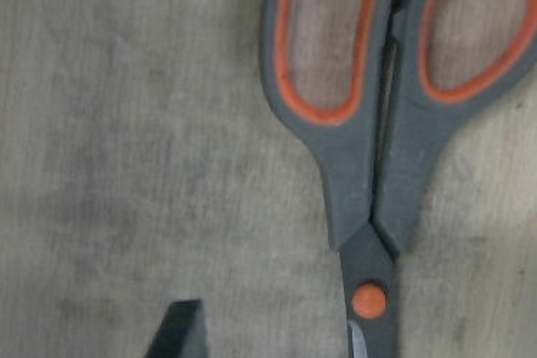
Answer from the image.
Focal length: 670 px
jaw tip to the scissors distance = 2in
